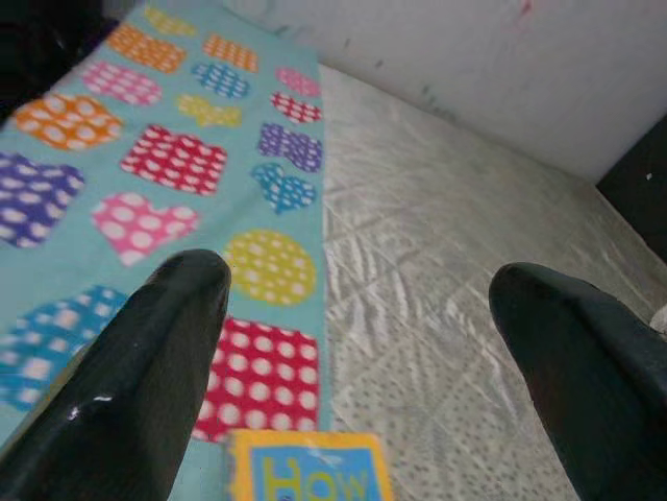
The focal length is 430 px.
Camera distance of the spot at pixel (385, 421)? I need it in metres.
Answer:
~0.501 metres
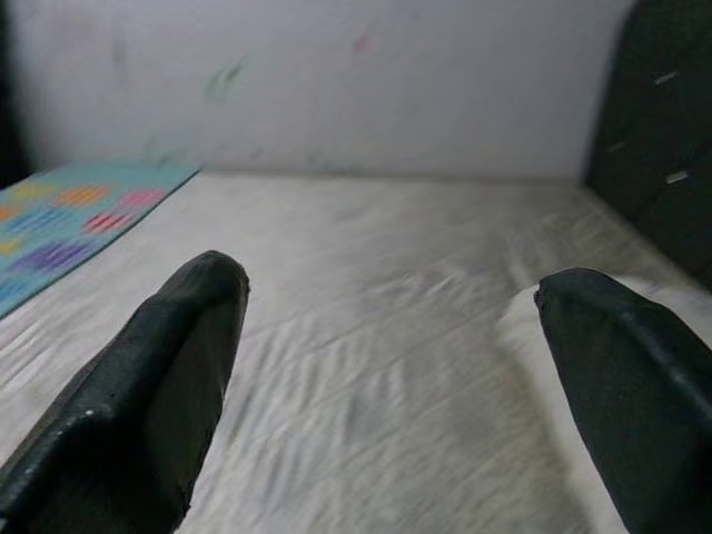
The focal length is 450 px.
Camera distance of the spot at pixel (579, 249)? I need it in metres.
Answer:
~1.043 metres
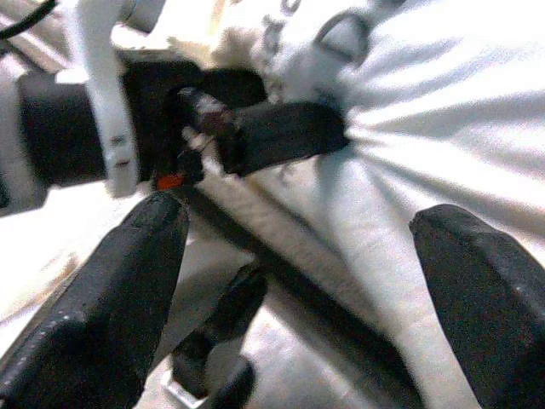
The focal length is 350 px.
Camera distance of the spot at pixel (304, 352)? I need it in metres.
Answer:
~0.607 metres
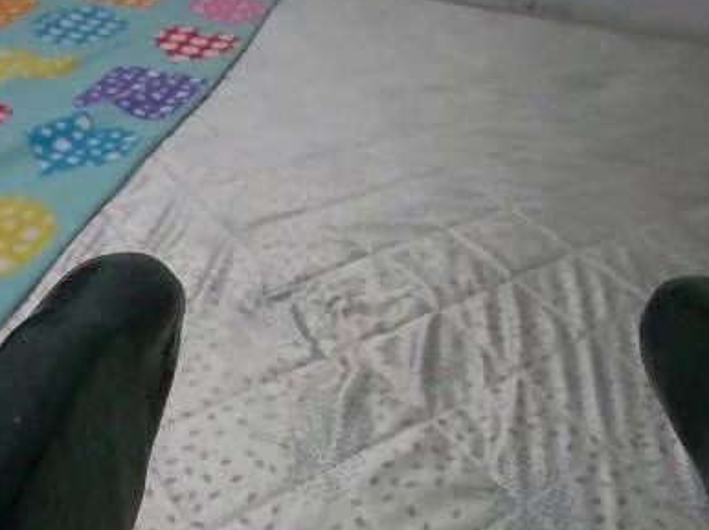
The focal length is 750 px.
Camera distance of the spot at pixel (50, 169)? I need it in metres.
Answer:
~0.812 metres
